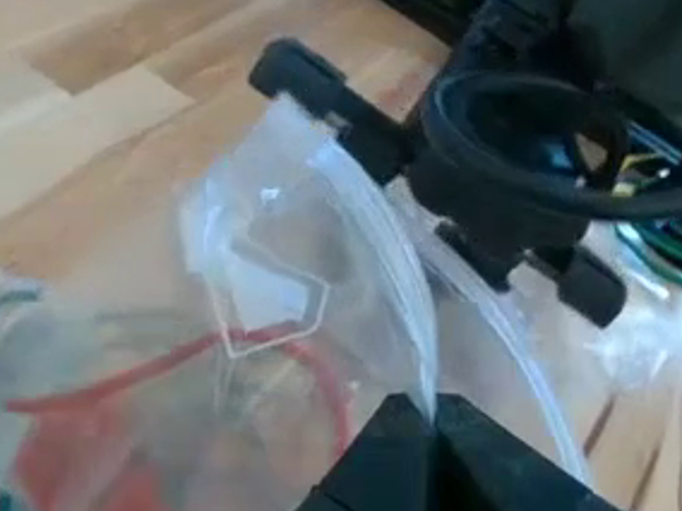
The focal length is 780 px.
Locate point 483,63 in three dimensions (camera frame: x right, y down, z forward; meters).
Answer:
(0.053, -0.072, 0.296)

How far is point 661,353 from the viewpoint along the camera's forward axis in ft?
1.451

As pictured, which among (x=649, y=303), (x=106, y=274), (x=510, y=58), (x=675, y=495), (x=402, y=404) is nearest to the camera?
(x=402, y=404)

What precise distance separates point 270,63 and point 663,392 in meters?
0.278

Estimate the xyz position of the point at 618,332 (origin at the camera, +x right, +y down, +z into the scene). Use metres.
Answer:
(0.157, 0.044, 0.440)

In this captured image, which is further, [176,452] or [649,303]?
[649,303]

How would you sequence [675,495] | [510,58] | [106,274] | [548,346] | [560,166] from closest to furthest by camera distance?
[560,166]
[510,58]
[106,274]
[675,495]
[548,346]

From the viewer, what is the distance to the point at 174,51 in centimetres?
46.4

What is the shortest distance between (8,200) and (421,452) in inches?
12.14

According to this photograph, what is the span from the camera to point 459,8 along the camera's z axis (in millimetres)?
583

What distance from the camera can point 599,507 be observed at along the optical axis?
70mm

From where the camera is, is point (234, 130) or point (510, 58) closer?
point (510, 58)

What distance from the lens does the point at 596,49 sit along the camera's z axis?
232mm

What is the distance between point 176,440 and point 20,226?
0.414ft

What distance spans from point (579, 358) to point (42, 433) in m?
0.274

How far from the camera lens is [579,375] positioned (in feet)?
1.330

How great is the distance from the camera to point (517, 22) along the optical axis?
293 millimetres

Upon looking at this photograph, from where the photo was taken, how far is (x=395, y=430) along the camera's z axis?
0.089 meters

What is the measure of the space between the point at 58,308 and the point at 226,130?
16.0cm

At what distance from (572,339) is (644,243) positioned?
0.119m

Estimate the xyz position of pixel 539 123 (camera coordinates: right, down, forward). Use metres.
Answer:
(0.069, -0.046, 0.274)

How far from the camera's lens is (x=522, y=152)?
0.266 meters

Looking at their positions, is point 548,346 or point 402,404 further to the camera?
point 548,346
